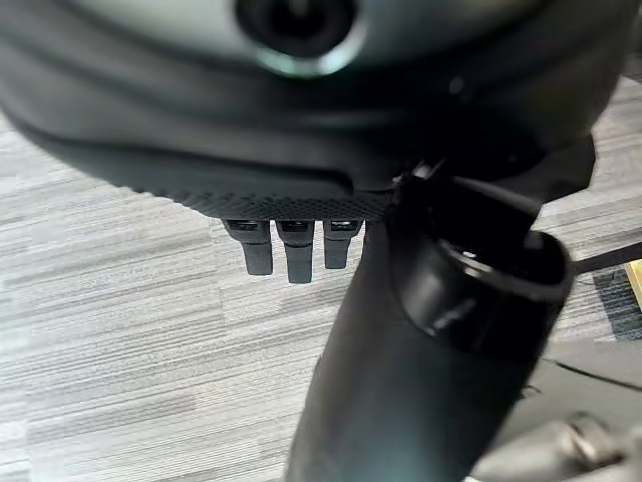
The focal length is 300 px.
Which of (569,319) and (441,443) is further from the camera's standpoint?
(569,319)

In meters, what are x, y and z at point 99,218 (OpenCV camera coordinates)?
(-0.459, -0.067, 0.593)

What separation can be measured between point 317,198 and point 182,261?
0.58m

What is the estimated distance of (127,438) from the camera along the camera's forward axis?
22.58 inches

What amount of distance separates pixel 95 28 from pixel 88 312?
0.72m

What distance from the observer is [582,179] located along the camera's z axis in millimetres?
61

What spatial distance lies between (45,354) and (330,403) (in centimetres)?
79.3

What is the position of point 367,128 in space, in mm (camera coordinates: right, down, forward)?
(5, -20, 49)

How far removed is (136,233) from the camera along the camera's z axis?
23.04 inches

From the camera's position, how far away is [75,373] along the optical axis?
586 mm

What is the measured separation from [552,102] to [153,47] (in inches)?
2.30

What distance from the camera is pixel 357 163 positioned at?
5.6cm

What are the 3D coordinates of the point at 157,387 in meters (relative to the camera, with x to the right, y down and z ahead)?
(-0.334, 0.253, 0.573)

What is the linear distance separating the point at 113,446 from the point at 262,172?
76.2 cm

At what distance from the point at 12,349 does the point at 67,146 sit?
2.755 ft

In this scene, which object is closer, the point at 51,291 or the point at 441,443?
the point at 441,443

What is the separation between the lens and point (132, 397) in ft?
1.89

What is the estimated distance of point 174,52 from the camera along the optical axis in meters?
0.04

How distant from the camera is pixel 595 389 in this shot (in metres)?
0.15

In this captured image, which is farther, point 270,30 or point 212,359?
point 212,359

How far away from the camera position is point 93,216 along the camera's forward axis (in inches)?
23.38
